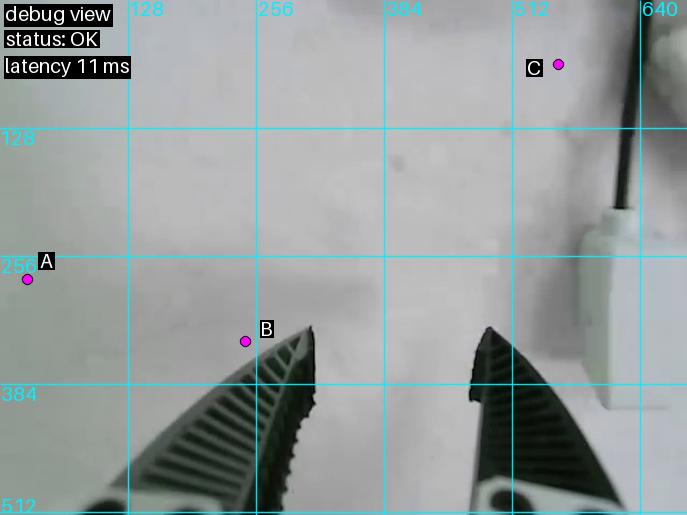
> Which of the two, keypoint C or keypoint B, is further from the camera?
Keypoint B.
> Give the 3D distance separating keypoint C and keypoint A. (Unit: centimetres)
18.2 cm.
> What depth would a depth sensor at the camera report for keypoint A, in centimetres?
16.9 cm.
